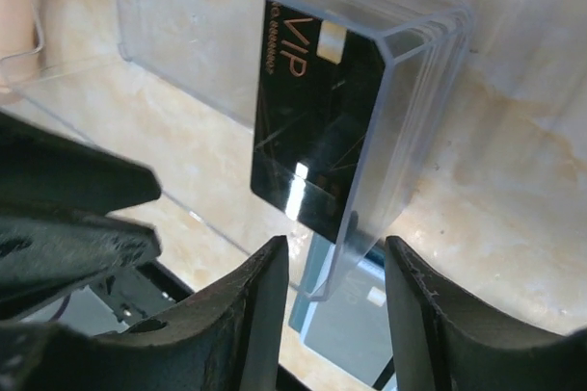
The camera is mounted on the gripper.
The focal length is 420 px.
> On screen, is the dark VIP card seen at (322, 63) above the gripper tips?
Yep
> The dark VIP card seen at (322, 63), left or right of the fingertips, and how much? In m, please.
left 0.004
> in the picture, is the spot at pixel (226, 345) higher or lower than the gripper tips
Lower
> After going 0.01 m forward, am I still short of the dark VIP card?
Yep
